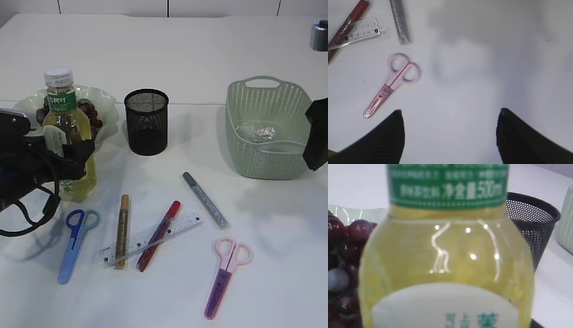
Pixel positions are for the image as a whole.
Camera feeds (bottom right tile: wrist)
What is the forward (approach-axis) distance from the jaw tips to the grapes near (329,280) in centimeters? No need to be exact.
5 centimeters in the pointing direction.
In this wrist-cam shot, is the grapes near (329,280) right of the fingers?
Nope
